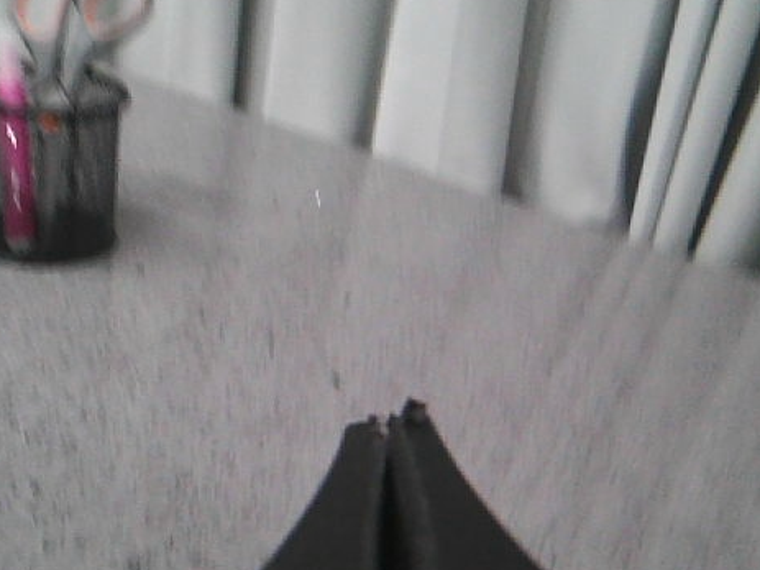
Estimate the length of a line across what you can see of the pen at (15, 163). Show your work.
Actual size ≈ 13.0 cm
Edges: (7, 26), (21, 253)
Size in pixels = √((21 − 7)² + (253 − 26)²) = 227 px
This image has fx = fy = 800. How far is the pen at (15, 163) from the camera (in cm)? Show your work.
Distance = focal length × actual size ÷ size in pixels = 800 × 13.0 ÷ 227 = 45.8 cm
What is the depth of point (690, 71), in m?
0.647
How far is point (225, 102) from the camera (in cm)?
80.6
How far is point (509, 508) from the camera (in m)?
0.352
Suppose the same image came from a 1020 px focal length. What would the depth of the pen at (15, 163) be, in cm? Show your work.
Distance = focal length × actual size ÷ size in pixels = 1020 × 13.0 ÷ 227 = 58.4 cm
